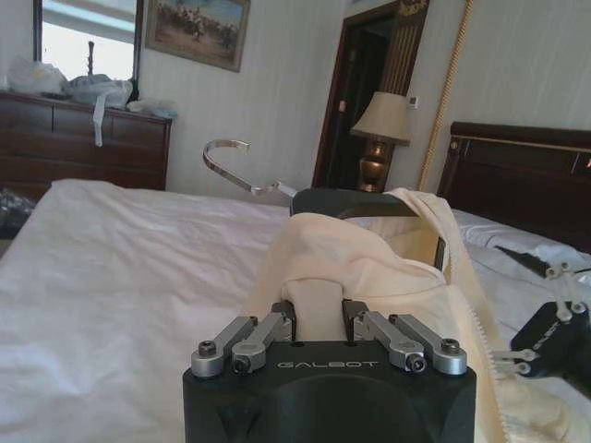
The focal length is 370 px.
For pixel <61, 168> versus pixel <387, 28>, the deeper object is pixel <387, 28>.
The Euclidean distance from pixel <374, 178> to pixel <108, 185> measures 6.1 feet.
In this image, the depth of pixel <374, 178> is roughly 8.8 feet.
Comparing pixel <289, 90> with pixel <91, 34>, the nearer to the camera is pixel <91, 34>.
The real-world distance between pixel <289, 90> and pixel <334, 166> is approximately 3.0 feet.
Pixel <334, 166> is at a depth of 12.8 feet.
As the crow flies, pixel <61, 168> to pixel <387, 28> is 9.6 feet.
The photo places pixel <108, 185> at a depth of 4.5 feet.
